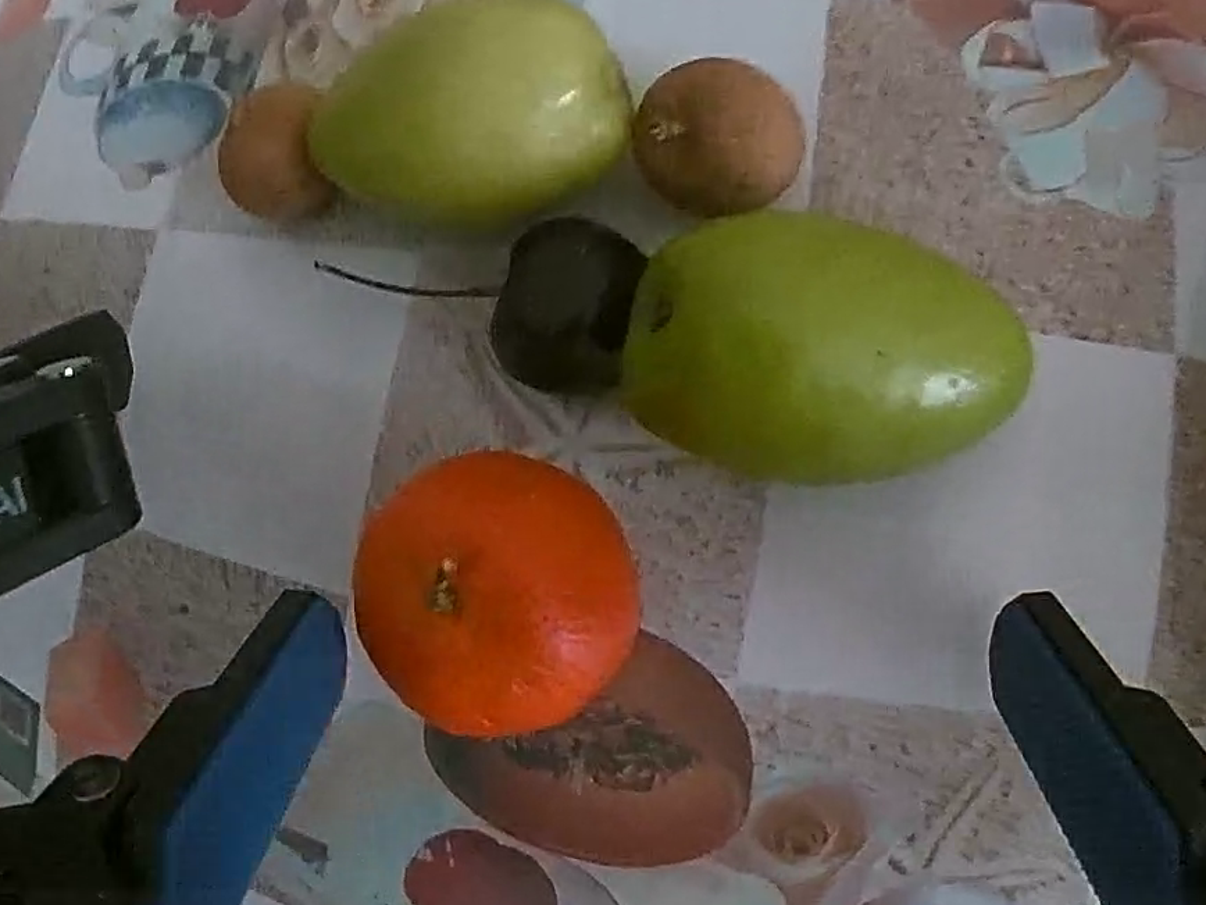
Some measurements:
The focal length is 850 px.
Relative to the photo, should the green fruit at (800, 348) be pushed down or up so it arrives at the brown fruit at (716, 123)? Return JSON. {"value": "up"}
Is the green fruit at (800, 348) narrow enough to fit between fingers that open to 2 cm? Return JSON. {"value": false}
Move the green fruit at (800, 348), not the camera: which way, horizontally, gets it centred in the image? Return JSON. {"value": "left"}
